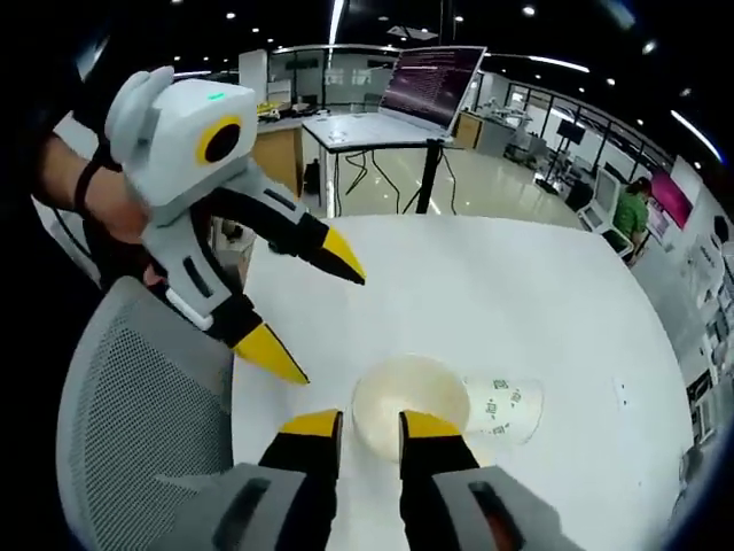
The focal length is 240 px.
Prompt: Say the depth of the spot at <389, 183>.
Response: 2.240 meters

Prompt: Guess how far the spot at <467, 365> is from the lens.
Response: 0.268 meters

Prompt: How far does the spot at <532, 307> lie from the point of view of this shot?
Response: 0.335 meters

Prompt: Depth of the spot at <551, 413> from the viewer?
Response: 0.220 meters

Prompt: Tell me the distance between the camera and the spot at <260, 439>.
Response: 0.197 meters

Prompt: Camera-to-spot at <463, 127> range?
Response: 3.569 meters

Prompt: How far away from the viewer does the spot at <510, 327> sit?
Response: 0.307 meters

